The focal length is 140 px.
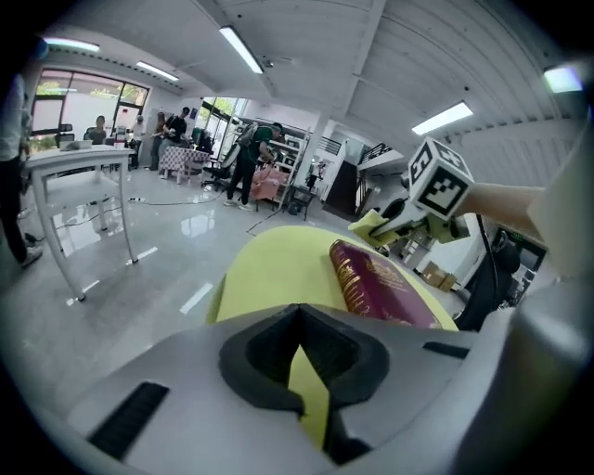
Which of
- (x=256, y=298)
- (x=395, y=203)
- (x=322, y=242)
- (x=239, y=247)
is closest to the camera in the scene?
(x=256, y=298)

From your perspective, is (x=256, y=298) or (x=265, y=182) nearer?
(x=256, y=298)

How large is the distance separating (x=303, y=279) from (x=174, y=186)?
10.743 feet

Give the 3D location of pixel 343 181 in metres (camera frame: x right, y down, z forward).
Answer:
(2.284, -2.696, 6.362)

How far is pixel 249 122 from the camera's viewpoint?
9.381 feet

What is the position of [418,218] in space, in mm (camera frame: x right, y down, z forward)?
(172, -26, 161)

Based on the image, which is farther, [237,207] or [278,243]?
[237,207]

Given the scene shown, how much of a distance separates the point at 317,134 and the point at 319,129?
0.127 meters

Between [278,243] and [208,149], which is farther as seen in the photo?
[208,149]

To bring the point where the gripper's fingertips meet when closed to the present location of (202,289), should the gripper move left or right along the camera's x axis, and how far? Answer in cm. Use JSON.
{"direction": "left", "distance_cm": 65.8}

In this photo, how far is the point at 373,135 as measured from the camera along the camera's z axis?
279.2 cm

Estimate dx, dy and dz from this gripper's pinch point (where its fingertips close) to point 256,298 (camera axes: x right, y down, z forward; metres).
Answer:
(-0.055, 0.018, 0.042)

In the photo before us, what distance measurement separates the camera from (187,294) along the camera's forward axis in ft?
2.435

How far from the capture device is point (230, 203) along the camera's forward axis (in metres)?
2.369

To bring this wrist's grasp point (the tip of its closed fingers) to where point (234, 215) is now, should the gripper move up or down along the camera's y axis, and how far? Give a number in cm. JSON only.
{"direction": "up", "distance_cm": 37.9}

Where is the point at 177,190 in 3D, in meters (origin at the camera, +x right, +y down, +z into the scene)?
(-2.203, -0.855, 2.066)

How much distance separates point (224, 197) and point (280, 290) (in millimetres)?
2987

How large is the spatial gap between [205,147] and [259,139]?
203.22 inches

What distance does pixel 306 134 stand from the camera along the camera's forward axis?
263.9cm

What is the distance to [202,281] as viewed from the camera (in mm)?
885

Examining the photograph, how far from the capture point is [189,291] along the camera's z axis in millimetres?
770

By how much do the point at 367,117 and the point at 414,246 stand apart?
3297 mm

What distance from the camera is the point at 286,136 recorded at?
9.569 ft

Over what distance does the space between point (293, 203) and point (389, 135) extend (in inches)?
119.35

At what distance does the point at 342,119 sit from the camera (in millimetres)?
2756

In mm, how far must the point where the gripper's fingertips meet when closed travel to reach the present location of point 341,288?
138

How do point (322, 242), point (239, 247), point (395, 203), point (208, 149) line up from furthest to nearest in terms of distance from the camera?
1. point (208, 149)
2. point (239, 247)
3. point (322, 242)
4. point (395, 203)
